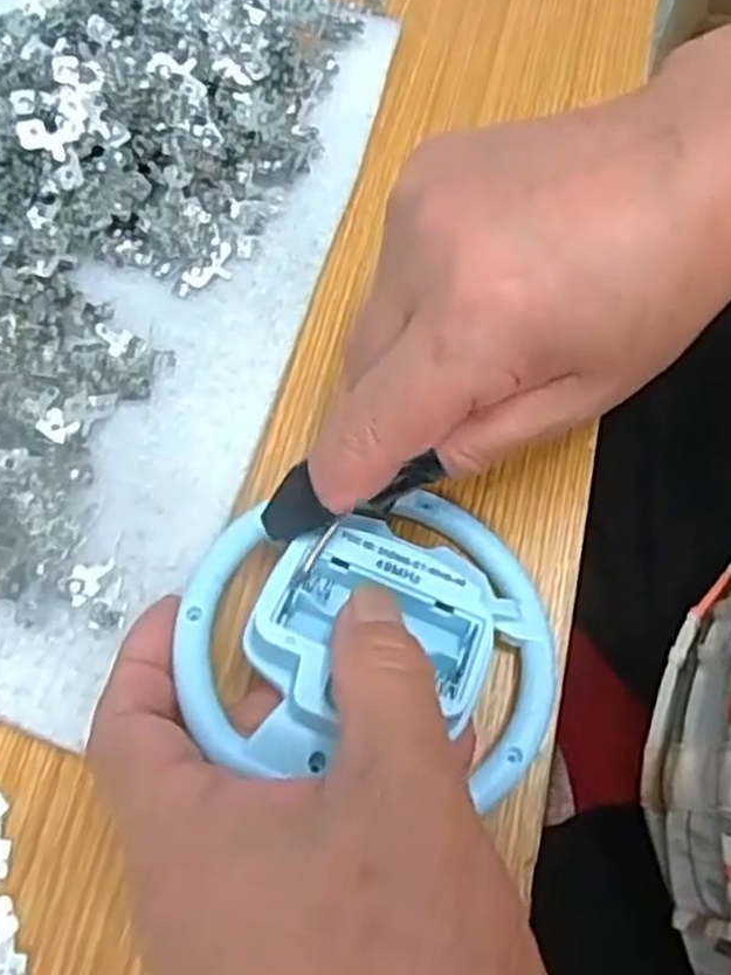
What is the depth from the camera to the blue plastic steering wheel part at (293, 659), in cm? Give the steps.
Edges: (172, 655), (556, 655)
Physical size across the line of sight ~ 10.6 cm
Size in the image = 556 - 172 = 384 px
Focal length ~ 870 px
Distance from the camera = focal length * physical size / size in the image = 870 * 10.6 / 384 = 24.0 cm
